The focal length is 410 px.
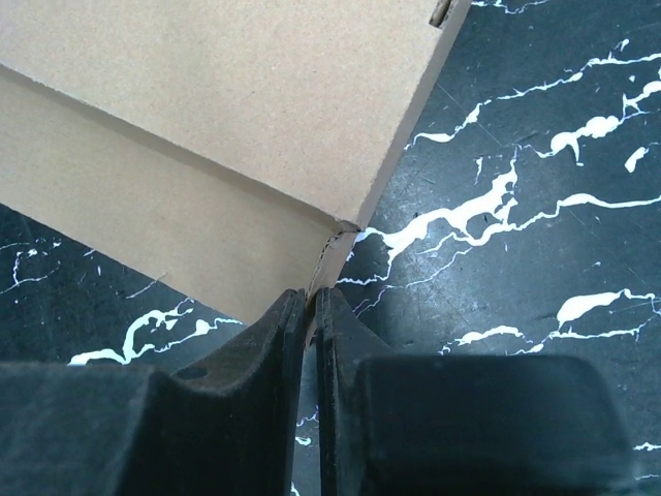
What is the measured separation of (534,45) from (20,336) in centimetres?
27.2

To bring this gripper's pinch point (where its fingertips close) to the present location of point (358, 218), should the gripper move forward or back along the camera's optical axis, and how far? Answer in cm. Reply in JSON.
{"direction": "back", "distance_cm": 2.5}

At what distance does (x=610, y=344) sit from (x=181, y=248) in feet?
0.62

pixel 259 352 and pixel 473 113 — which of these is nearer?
pixel 259 352

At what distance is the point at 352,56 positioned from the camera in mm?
116

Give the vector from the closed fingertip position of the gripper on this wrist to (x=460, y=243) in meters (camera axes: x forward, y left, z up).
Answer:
(0.025, -0.063, 0.020)

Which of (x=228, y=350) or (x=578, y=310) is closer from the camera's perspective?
(x=228, y=350)

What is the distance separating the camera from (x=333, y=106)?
0.12m

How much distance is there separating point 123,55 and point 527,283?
172mm

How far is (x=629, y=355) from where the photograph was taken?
0.17 meters

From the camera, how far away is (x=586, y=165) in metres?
0.17

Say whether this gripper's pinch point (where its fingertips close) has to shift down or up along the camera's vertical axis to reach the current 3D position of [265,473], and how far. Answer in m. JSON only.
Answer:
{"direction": "down", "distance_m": 0.024}

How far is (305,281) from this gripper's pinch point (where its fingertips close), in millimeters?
29

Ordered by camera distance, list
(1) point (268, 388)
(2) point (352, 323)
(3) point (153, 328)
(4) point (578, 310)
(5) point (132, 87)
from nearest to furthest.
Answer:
(1) point (268, 388) < (2) point (352, 323) < (5) point (132, 87) < (4) point (578, 310) < (3) point (153, 328)

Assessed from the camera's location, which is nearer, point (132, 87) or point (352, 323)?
point (352, 323)

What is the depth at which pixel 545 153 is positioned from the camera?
170 millimetres

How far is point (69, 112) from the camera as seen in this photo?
0.19 metres

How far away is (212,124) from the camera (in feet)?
0.40

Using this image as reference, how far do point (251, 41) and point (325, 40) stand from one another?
0.88 inches

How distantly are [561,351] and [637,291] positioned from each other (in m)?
0.04

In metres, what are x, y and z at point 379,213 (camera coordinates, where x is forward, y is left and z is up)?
(0.177, -0.021, 0.017)

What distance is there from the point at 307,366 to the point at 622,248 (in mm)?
142

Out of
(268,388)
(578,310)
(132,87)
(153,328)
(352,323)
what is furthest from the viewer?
(153,328)

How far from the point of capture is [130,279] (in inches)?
7.49

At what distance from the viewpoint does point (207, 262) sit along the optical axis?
185 mm

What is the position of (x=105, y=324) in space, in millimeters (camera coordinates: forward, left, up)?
(192, 107, -35)

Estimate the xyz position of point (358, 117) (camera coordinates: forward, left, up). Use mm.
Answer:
(116, -8, 39)
